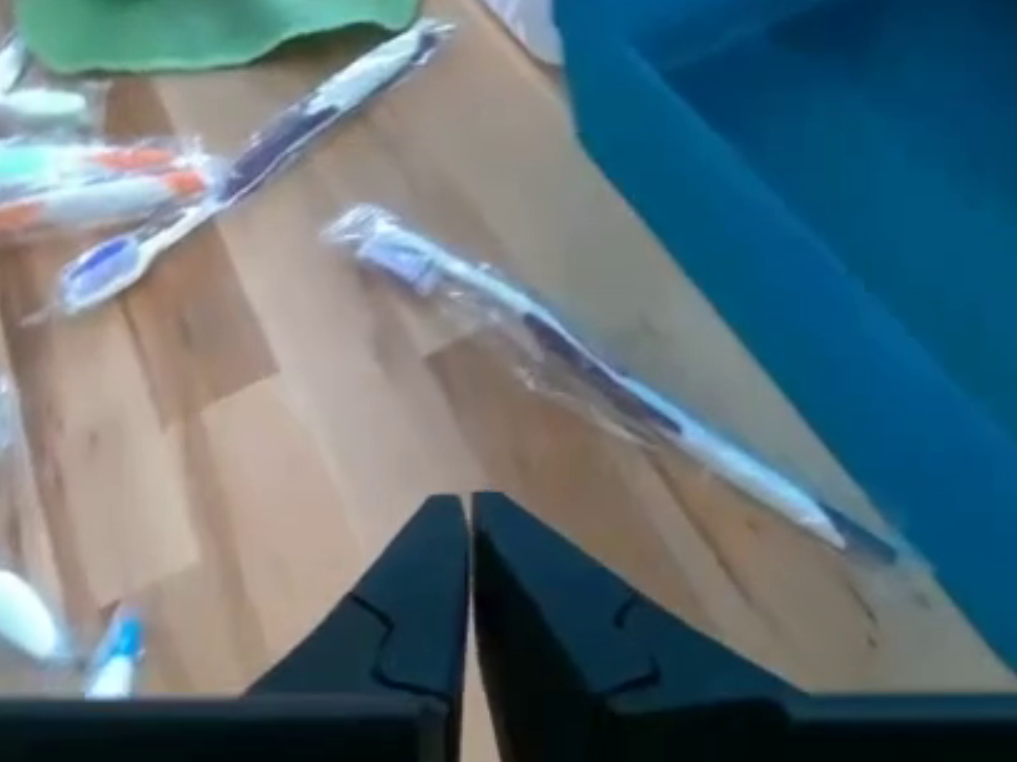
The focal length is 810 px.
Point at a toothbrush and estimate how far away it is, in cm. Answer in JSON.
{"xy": [111, 268], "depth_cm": 28.4}
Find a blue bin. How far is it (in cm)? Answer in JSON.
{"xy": [880, 118], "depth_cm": 28.0}
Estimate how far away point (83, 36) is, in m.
0.364
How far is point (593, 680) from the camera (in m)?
0.060
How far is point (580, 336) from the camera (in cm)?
25.7
